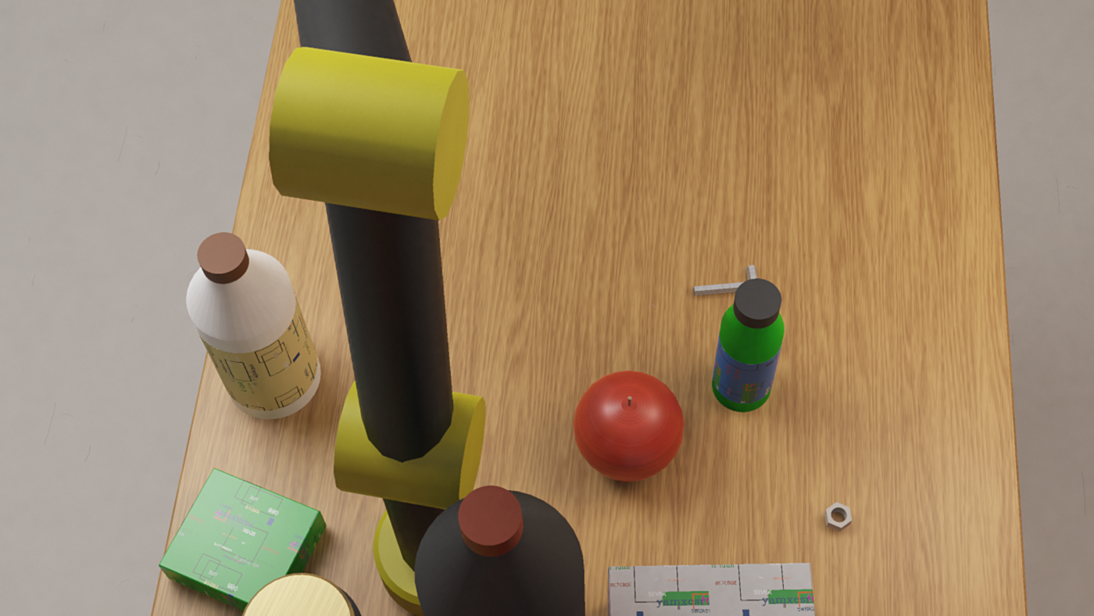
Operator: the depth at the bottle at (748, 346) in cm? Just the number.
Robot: 100.0
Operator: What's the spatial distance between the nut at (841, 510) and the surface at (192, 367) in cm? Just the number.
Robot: 101.7
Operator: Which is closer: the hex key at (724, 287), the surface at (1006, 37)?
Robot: hex key at (724, 287)
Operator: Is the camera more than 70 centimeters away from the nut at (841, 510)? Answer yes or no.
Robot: yes
